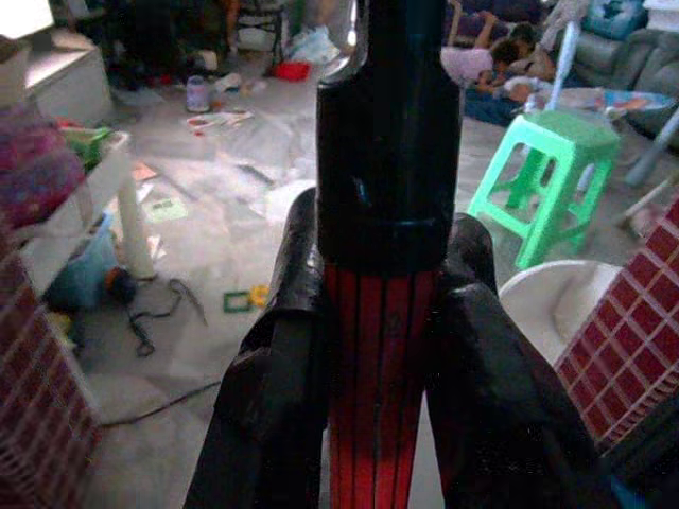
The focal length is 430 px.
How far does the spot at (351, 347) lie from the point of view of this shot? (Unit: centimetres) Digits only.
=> 7.4
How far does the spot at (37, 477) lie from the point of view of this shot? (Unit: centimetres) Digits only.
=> 61.2
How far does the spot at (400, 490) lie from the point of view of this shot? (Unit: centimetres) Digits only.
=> 10.3
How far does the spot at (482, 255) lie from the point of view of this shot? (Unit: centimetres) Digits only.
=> 9.3
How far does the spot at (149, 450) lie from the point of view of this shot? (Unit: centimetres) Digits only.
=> 83.3
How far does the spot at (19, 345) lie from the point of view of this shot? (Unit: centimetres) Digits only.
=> 55.4
